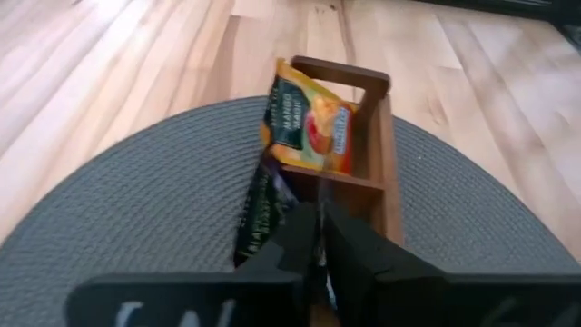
Advance the TCP 10 centimetres along its approach direction: would it remain short of the orange sachet at (x=309, y=128)? Answer in JSON.
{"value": false}
am I lined up on the orange sachet at (x=309, y=128) to within 3 centimetres
Answer in JSON.
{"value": true}
